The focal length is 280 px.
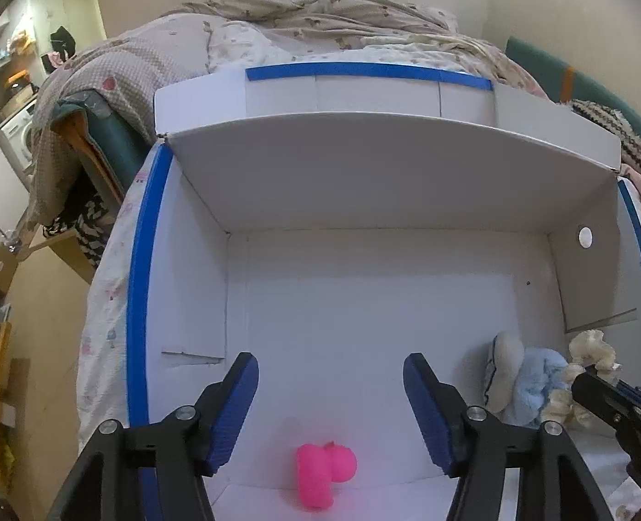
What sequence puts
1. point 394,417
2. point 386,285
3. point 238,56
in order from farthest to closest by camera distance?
point 238,56 > point 386,285 > point 394,417

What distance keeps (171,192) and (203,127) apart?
0.039 m

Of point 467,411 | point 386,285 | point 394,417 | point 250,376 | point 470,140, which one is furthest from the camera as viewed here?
point 386,285

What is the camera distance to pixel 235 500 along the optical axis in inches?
5.63

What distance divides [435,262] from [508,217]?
0.083m

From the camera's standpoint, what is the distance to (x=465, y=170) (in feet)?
0.530

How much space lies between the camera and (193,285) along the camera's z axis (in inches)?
6.40

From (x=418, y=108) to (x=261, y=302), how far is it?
30.6 centimetres

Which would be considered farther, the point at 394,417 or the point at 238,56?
the point at 238,56

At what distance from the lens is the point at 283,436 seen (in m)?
0.182

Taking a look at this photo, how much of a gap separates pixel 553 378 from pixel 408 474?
0.436ft

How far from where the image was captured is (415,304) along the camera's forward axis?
0.217 meters

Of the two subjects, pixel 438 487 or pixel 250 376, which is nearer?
pixel 250 376

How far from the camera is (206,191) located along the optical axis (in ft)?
0.582

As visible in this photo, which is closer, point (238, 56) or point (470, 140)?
point (470, 140)

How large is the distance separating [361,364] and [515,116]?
357 mm

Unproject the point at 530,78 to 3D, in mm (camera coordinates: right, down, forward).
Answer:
(685, -634, 601)

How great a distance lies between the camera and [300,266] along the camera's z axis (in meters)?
0.230

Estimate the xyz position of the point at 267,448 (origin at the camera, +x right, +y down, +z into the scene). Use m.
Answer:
(-0.042, 0.141, 0.179)

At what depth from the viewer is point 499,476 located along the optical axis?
0.043 meters

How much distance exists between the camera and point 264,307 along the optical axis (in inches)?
8.64

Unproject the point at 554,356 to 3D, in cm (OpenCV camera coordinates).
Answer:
(17.1, 6.7, 14.5)

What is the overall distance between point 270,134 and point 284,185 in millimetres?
47
